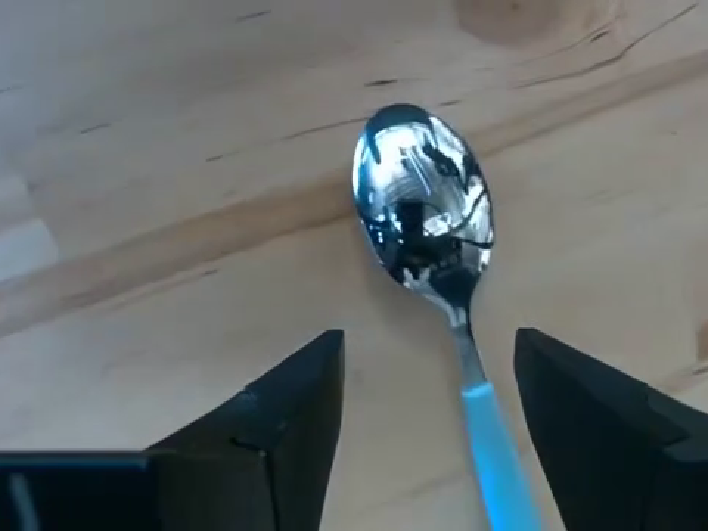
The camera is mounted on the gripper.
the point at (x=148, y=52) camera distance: 4 inches.
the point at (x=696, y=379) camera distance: 5 inches.
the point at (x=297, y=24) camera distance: 4 inches.
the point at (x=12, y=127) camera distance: 4 inches.
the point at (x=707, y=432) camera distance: 2 inches.
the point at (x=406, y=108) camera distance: 4 inches.
